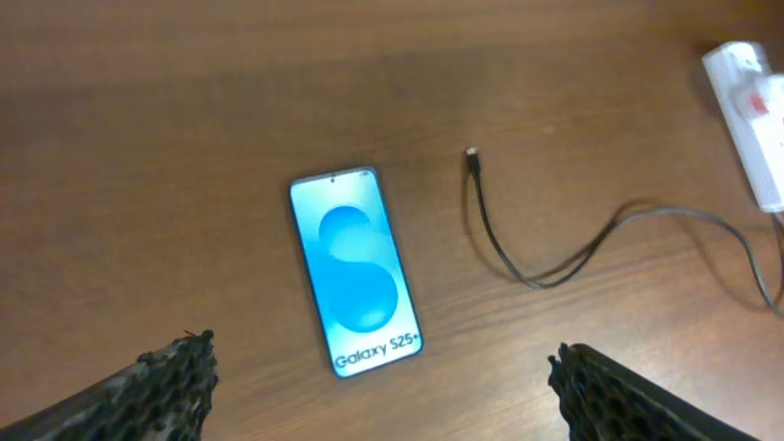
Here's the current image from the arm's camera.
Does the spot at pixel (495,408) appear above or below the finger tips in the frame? In the frame, the spot at pixel (495,408) is below the finger tips.
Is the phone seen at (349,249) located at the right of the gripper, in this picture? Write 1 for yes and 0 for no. 0
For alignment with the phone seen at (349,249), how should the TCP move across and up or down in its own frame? Move the gripper 3.4 cm to the left and 9.1 cm down.
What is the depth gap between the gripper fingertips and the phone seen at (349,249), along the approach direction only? 21.0 cm more.
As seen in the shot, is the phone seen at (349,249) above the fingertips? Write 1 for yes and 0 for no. 1.
